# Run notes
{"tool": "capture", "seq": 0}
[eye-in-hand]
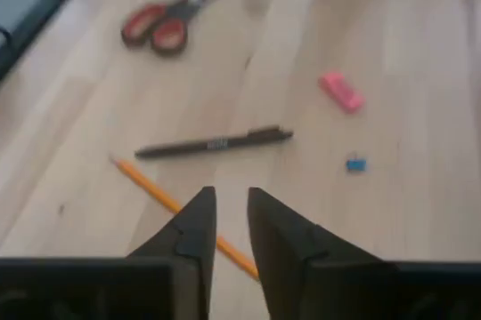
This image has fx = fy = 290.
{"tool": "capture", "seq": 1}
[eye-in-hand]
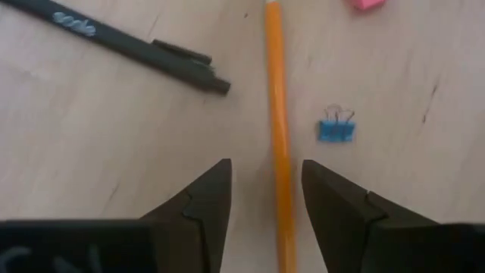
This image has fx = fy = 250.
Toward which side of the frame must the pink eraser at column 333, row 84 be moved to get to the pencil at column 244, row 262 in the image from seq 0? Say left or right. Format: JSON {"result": "left"}
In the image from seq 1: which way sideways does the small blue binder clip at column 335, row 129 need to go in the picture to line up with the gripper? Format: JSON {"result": "left"}
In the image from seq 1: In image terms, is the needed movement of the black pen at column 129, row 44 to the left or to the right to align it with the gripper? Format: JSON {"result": "right"}
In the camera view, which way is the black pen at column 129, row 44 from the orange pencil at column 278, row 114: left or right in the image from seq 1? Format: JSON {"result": "left"}
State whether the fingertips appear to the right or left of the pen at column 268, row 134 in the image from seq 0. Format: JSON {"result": "left"}
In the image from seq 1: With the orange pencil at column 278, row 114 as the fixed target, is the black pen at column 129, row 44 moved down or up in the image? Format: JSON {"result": "down"}
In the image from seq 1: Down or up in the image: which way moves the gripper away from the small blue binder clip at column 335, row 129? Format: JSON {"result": "down"}
